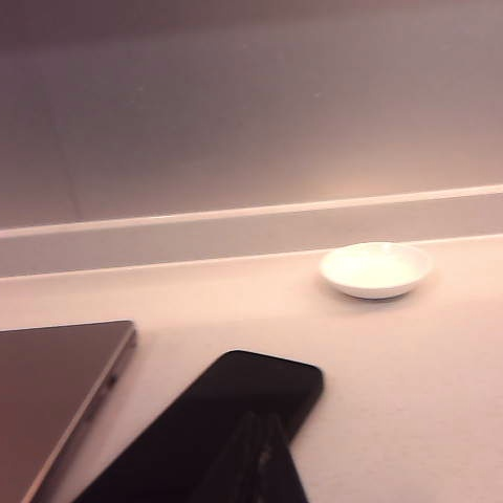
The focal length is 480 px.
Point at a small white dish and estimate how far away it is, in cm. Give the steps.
Pixel: (376, 270)
Edge pixels: (320, 270), (431, 270)
Size in the image = 431 - 320 = 111 px
Real size ~ 9.9 cm
Depth = focal length * real size / size in the image = 480 * 9.9 / 111 = 42.8 cm
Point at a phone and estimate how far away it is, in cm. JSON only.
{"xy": [218, 420], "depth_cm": 27.6}
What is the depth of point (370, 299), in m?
0.420
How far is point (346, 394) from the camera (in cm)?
30.4
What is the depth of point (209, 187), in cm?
52.4
